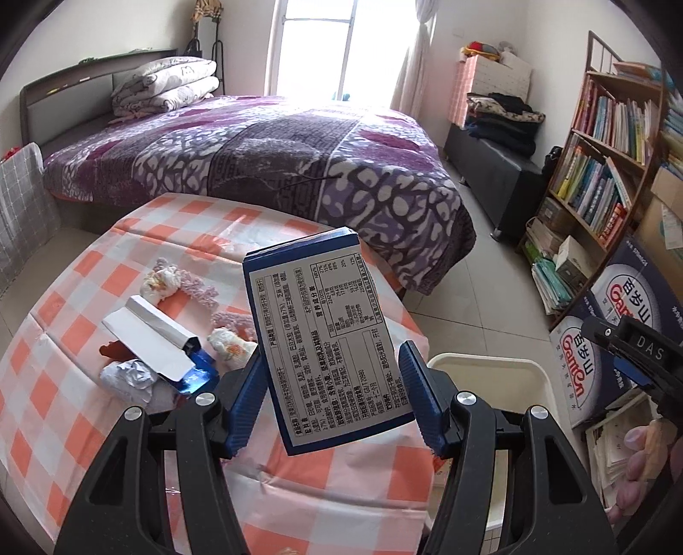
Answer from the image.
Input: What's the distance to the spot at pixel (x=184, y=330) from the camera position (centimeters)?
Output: 24.2 cm
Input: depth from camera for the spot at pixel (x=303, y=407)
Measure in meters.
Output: 0.098 m
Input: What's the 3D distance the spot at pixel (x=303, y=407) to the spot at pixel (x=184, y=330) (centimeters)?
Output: 20.6 cm
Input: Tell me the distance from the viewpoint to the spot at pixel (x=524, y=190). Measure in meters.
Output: 0.860 m
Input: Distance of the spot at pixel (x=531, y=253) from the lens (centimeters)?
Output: 91.3 cm
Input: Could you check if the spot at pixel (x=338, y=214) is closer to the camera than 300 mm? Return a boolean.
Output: false
